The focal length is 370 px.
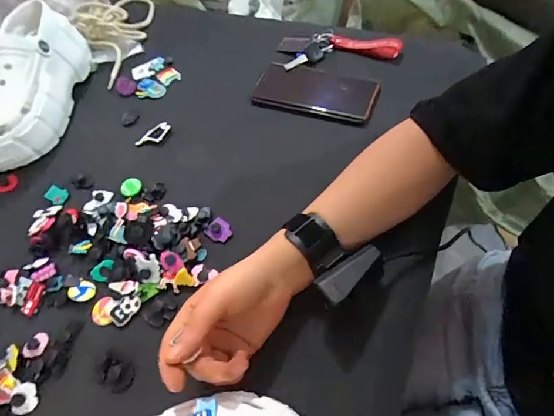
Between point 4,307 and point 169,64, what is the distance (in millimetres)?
385

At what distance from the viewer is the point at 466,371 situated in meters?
0.471

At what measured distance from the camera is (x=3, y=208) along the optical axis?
1.609ft

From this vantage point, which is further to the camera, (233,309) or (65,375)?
(65,375)

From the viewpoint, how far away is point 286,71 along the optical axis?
1.703ft

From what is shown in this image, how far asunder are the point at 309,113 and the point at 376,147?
13.3 cm

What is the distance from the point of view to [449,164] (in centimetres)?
36.7

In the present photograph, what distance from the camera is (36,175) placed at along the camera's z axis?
514 millimetres

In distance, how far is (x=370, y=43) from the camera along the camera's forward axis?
50.4 cm

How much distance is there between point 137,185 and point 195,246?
4.69 inches

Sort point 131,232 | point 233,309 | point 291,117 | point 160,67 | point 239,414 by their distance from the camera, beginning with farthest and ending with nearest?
point 160,67 > point 291,117 > point 131,232 > point 233,309 > point 239,414

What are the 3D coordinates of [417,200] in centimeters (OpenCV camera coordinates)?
(14.3, -0.8, 36.9)

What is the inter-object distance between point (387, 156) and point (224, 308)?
8.37 inches

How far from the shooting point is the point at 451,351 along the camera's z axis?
48.6 cm

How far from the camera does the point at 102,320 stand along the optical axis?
15.27 inches

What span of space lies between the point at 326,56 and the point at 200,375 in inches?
17.29

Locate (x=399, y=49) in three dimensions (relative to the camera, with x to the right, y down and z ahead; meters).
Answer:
(0.170, -0.217, 0.501)

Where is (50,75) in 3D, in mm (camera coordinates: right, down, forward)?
(-299, -176, 523)

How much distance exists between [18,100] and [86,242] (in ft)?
0.691

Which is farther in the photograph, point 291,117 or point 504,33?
point 504,33

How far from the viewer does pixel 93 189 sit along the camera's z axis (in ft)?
1.586

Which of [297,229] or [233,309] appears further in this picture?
[297,229]

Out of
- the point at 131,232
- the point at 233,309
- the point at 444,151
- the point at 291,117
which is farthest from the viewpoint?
the point at 291,117
